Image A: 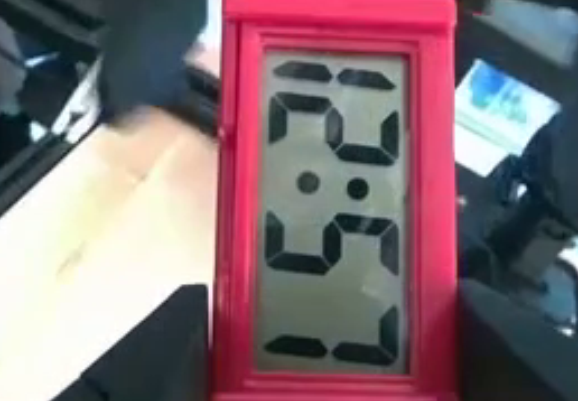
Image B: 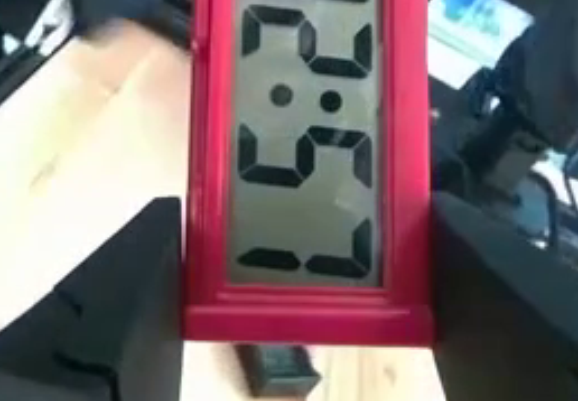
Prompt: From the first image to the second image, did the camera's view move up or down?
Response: down

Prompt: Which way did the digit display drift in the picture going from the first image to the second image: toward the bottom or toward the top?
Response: toward the top

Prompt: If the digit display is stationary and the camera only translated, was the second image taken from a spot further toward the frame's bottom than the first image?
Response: yes

